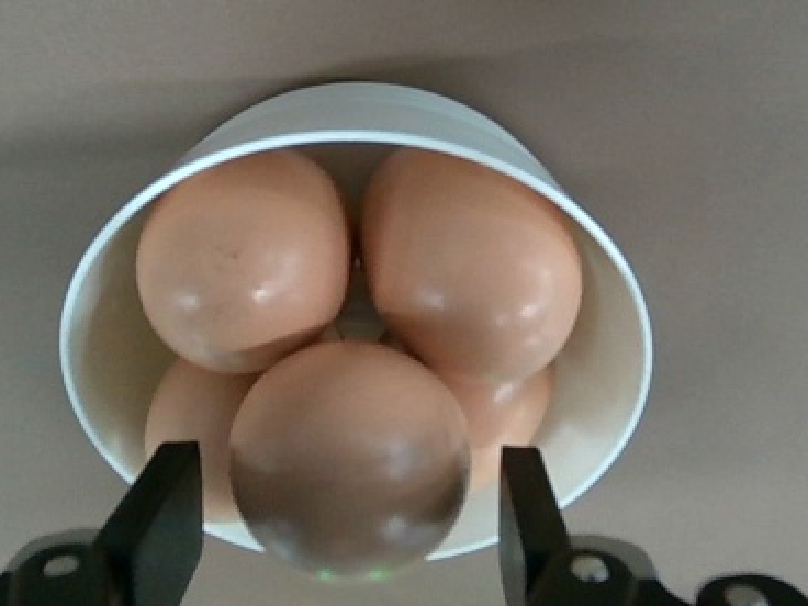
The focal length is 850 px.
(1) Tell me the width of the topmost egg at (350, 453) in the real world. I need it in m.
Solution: Best guess: 0.043 m.
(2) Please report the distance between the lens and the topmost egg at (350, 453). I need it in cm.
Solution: Close to 14.1 cm.
